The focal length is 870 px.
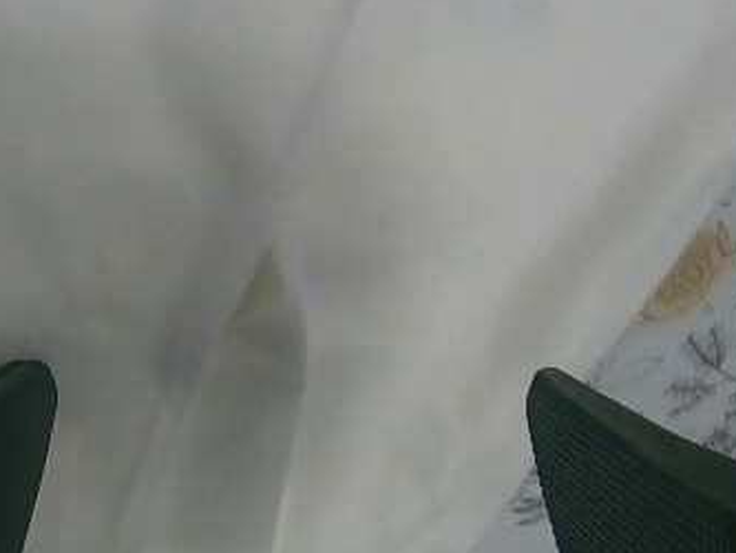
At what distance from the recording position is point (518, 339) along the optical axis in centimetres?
20.4

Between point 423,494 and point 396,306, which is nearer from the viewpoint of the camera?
point 396,306

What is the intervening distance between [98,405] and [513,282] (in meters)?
0.09

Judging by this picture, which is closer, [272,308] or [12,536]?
[12,536]

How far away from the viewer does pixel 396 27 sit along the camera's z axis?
149 mm

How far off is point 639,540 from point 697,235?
0.14 m

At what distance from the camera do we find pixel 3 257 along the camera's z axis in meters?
0.13

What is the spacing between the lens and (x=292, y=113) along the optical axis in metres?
0.15

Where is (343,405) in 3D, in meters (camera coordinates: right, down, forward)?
(-0.005, 0.027, 0.184)

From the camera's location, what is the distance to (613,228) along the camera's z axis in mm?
201

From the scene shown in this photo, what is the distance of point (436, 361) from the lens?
0.19 m

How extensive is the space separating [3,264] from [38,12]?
0.04 metres

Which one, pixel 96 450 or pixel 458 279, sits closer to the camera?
pixel 96 450

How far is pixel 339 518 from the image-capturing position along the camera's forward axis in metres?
0.20

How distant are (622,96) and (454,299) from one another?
5.4 centimetres

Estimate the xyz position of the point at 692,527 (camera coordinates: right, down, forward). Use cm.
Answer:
(3.3, 2.5, 9.0)

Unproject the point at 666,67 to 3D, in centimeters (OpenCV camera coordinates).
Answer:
(6.1, -4.3, 18.5)

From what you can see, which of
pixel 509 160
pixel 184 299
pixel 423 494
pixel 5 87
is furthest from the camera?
pixel 423 494

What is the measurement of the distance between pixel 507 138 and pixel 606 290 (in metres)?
0.06

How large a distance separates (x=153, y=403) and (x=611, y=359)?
0.420 feet

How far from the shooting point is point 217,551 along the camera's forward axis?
0.619 feet

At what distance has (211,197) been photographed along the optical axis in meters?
0.15

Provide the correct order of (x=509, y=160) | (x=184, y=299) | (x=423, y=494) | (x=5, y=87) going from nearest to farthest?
(x=5, y=87) → (x=184, y=299) → (x=509, y=160) → (x=423, y=494)
